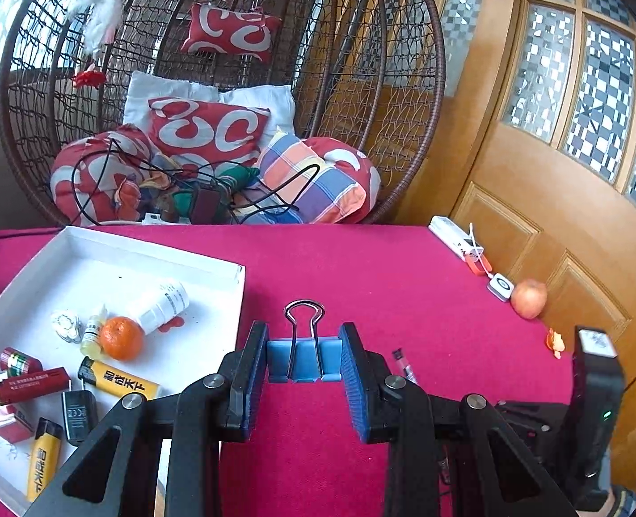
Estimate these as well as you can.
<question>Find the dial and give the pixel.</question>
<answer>not in view</answer>
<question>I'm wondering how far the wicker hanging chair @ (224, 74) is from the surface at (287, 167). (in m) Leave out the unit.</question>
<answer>0.543</answer>
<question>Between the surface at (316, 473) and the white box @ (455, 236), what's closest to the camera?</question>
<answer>surface at (316, 473)</answer>
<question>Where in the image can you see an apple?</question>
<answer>(528, 298)</answer>
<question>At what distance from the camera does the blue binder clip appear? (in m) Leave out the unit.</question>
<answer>0.109</answer>
